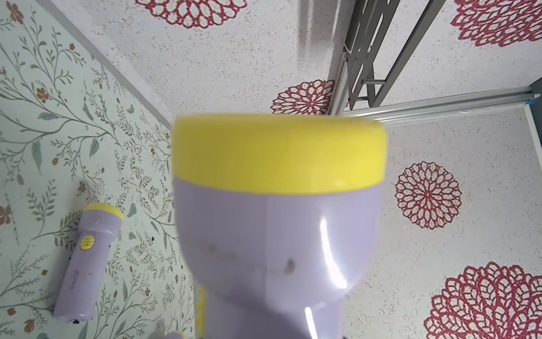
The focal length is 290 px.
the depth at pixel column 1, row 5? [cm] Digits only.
28.5
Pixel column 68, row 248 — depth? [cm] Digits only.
32.0
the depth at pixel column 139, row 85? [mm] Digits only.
530
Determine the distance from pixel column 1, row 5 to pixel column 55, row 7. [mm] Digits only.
77
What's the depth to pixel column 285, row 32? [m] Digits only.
0.483
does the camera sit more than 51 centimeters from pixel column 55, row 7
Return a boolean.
false
